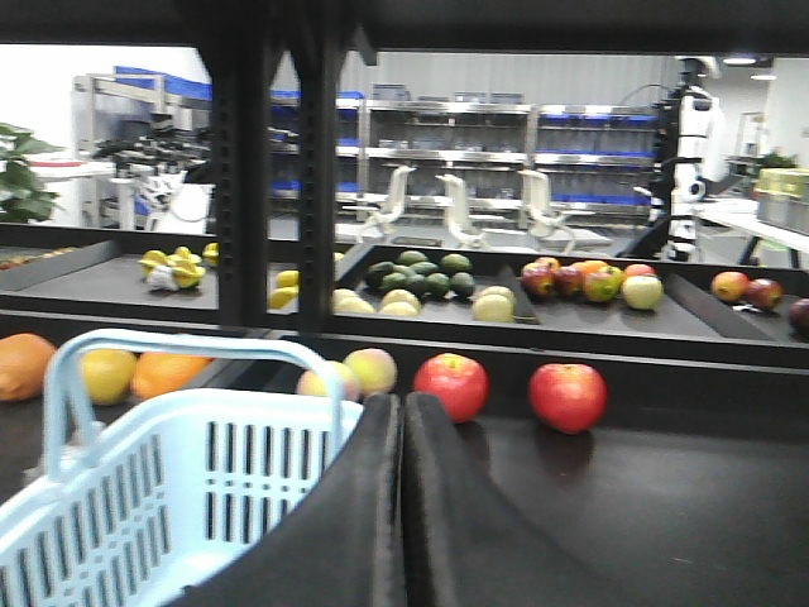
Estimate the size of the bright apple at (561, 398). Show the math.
Physical size ≈ 9.4 cm
Edge pixels: (530, 398), (606, 398)
Size in the image = 606 − 530 = 76 px
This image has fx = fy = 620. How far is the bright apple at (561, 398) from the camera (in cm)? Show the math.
Distance = focal length × physical size / size in the image = 620 × 9.4 / 76 = 76.7 cm
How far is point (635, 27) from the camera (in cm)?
113.2
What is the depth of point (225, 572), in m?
0.062
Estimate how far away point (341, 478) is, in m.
0.085
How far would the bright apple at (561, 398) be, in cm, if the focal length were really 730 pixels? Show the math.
Distance = focal length × physical size / size in the image = 730 × 9.4 / 76 = 90.3 cm
